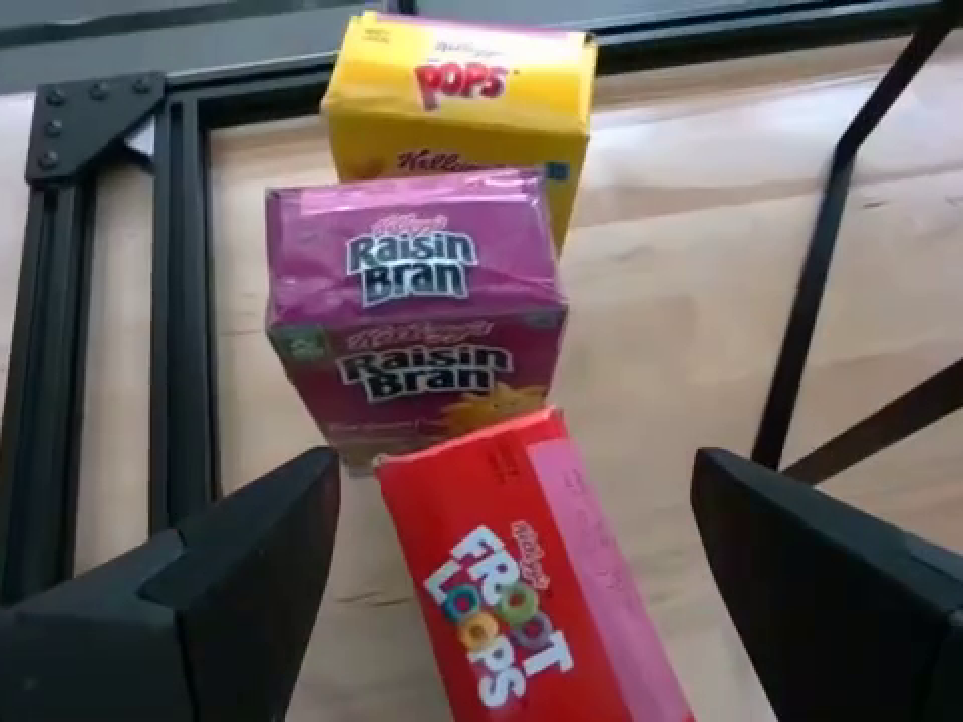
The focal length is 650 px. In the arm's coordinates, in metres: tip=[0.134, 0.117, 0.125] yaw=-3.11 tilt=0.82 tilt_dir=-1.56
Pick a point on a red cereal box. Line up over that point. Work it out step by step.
Red cereal box: at (544, 634)
Going straight down, the gripper lands at: (516, 508)
Gap right in the picture ~ 0.004 m
Gap up in the picture ~ -0.022 m
Picture right, in the arm's axes = (cos(yaw), sin(yaw)) = (cos(-3.11), sin(-3.11)) = (-1.000, -0.032)
Picture up, in the arm's axes = (-sin(yaw), cos(yaw)) = (0.032, -1.000)
Move = gap right * picture right + gap up * picture up = 0.004 * (-1.000, -0.032) + (-0.022) * (0.032, -1.000) = (-0.005, 0.022) m
Target = tip + move = (0.134, 0.117) + (-0.005, 0.022) = (0.129, 0.139) m
Distance to move = sqrt((-0.005)**2 + 0.022**2) = 0.023 m
Lined up to begin with (within 0.02 m)? 0.023 >= 0.02, so no
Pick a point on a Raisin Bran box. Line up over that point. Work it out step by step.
Raisin Bran box: at (414, 317)
Going straight down, the gripper lands at: (516, 508)
Gap right in the picture ~ -0.022 m
Gap up in the picture ~ 0.047 m
Picture right, in the arm's axes = (cos(yaw), sin(yaw)) = (cos(-3.11), sin(-3.11)) = (-1.000, -0.032)
Picture up, in the arm's axes = (-sin(yaw), cos(yaw)) = (0.032, -1.000)
Move = gap right * picture right + gap up * picture up = -0.022 * (-1.000, -0.032) + 0.047 * (0.032, -1.000) = (0.024, -0.046) m
Target = tip + move = (0.134, 0.117) + (0.024, -0.046) = (0.158, 0.071) m
Distance to move = sqrt(0.024**2 + (-0.046)**2) = 0.052 m
Lined up to begin with (within 0.02 m)? 0.052 >= 0.02, so no
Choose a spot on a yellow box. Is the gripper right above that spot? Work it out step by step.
Yellow box: at (454, 97)
Going straight down, the gripper lands at: (516, 508)
Gap right in the picture ~ -0.012 m
Gap up in the picture ~ 0.113 m
Picture right, in the arm's axes = (cos(yaw), sin(yaw)) = (cos(-3.11), sin(-3.11)) = (-1.000, -0.032)
Picture up, in the arm's axes = (-sin(yaw), cos(yaw)) = (0.032, -1.000)
Move = gap right * picture right + gap up * picture up = -0.012 * (-1.000, -0.032) + 0.113 * (0.032, -1.000) = (0.016, -0.113) m
Target = tip + move = (0.134, 0.117) + (0.016, -0.113) = (0.150, 0.004) m
Distance to move = sqrt(0.016**2 + (-0.113)**2) = 0.114 m
Lined up (within 0.02 m)? 0.114 >= 0.02, so no
